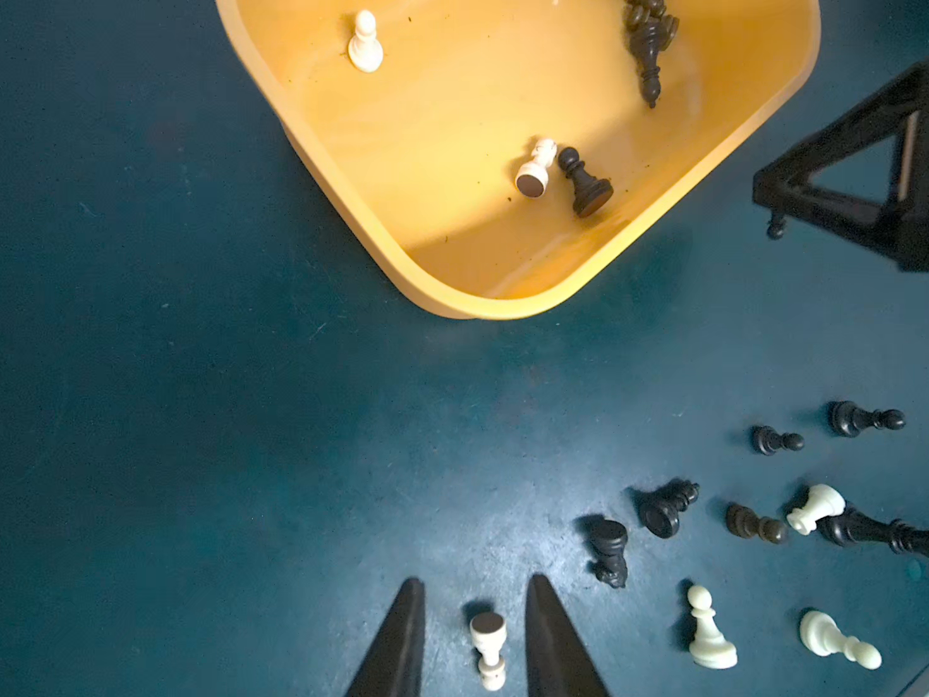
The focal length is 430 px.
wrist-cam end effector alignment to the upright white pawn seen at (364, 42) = 5 centimetres to the left / 13 centimetres up.
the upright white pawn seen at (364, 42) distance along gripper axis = 17 centimetres.
